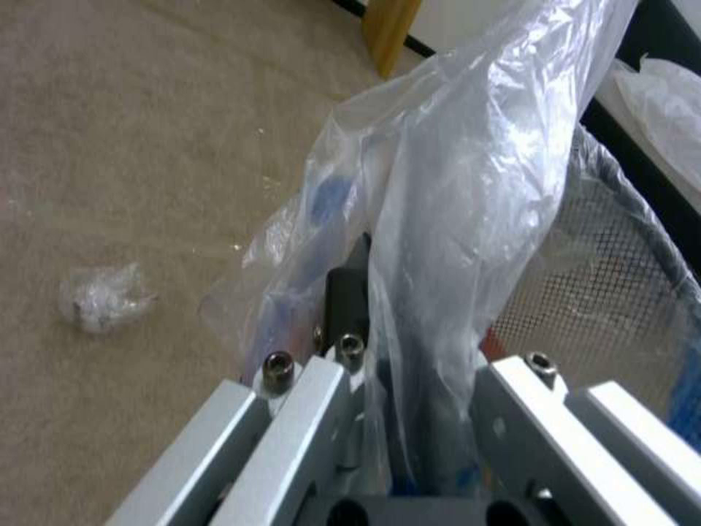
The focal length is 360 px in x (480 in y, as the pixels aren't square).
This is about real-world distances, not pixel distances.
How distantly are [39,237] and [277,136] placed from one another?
20.93 inches

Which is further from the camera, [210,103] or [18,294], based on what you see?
[210,103]

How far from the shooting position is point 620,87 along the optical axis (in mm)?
2118

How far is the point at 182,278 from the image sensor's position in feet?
1.909

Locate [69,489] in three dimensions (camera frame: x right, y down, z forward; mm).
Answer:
(-309, 190, 389)

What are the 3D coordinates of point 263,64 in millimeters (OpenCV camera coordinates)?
(-259, -441, 1073)

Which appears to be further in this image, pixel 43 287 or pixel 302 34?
pixel 302 34

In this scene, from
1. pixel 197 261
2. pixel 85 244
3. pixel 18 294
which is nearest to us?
pixel 18 294

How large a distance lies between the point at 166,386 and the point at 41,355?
144 mm

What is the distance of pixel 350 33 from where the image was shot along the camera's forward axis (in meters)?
1.594

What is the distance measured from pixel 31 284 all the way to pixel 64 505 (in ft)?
0.751

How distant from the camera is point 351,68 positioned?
1394mm

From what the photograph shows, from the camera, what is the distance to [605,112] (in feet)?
7.133

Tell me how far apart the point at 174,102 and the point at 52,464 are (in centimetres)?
59.6

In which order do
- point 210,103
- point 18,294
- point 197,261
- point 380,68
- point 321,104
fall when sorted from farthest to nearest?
point 380,68 > point 321,104 > point 210,103 > point 197,261 > point 18,294

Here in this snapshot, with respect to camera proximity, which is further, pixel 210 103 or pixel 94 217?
pixel 210 103

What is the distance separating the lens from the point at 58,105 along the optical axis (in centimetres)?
64.2

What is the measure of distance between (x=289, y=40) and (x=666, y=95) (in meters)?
2.156

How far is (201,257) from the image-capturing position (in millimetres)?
622

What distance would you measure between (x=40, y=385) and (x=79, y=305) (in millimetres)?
80

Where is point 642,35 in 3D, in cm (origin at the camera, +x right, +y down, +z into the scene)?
(178.6, -102.3, 215.9)

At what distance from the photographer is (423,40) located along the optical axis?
192.0cm

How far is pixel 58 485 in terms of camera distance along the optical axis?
387 millimetres
